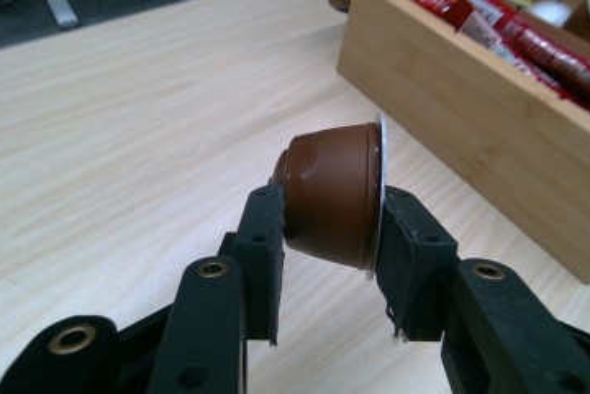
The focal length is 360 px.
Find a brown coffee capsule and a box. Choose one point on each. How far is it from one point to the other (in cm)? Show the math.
Brown coffee capsule: pixel (330, 168), depth ≈ 10.5 cm
Box: pixel (543, 160), depth ≈ 19.4 cm
Gap in the image plane ≈ 12.6 cm
Depth gap = 19.4 − 10.5 = 8.9 cm
Straight-line distance = √(gap in the image plane² + depth gap²) = √(12.6² + 8.9²) = 15.4 cm
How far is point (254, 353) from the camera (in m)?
0.167
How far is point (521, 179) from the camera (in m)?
0.209
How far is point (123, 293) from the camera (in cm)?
17.7
